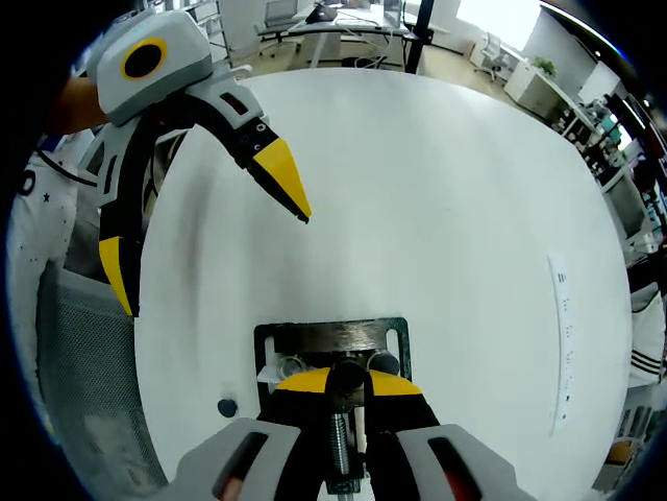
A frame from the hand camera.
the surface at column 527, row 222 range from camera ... 23.6 centimeters.
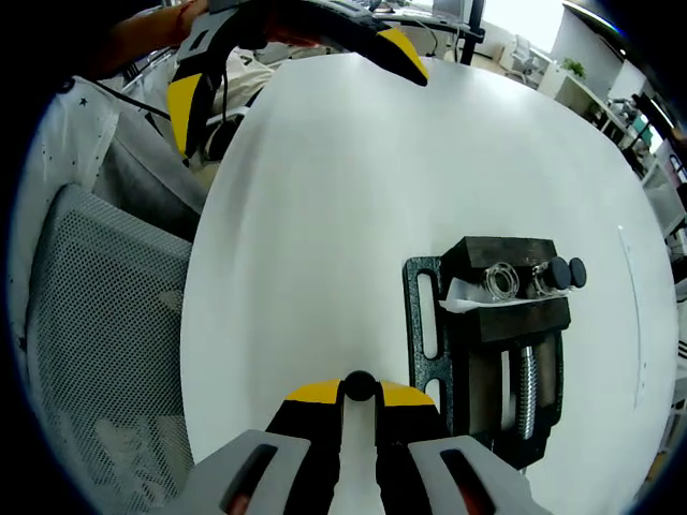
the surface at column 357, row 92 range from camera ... 24.3 centimeters.
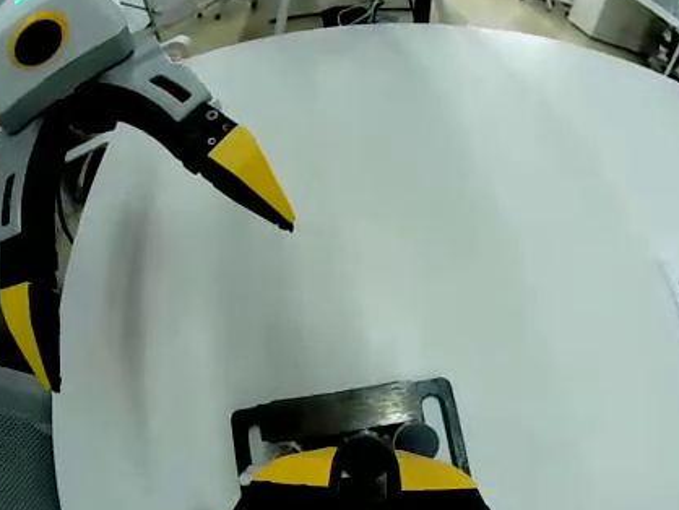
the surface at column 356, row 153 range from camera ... 29.3 centimeters.
